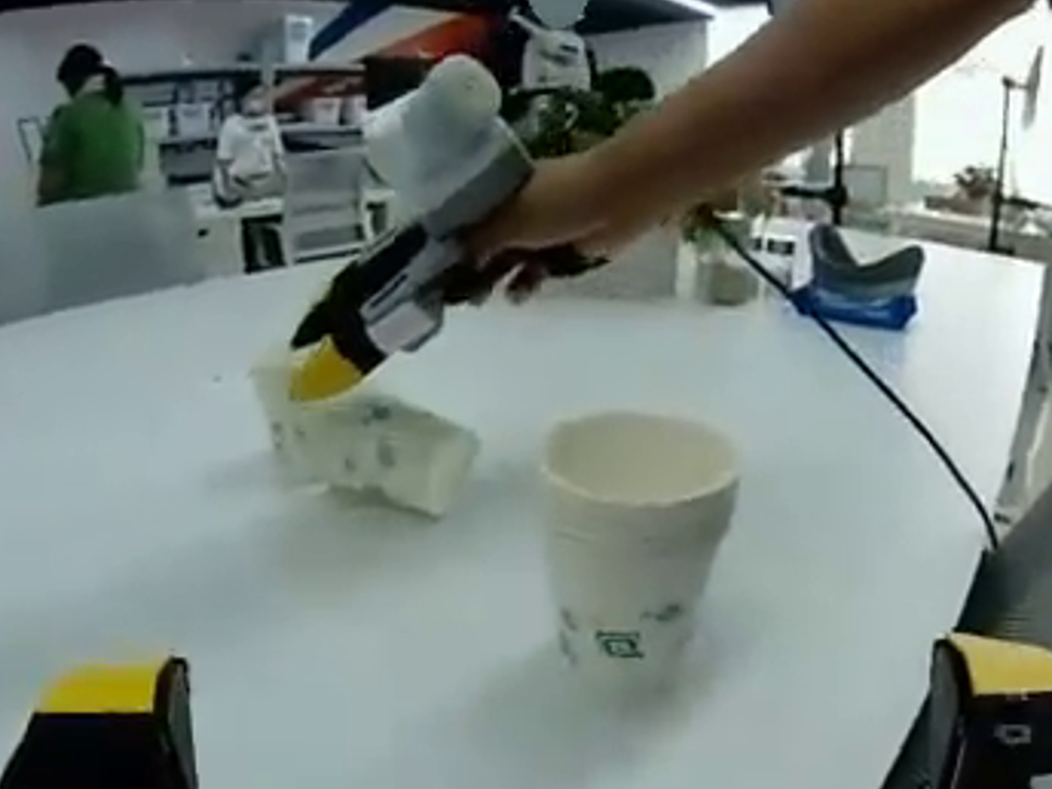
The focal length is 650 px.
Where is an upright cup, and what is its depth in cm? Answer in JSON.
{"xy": [637, 536], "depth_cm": 19.8}
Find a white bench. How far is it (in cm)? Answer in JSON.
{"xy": [328, 695], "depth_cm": 23.1}
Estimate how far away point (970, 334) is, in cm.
76.4
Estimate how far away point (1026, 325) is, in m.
0.813
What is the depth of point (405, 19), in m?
5.864
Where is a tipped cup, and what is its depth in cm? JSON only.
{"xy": [380, 454], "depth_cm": 35.4}
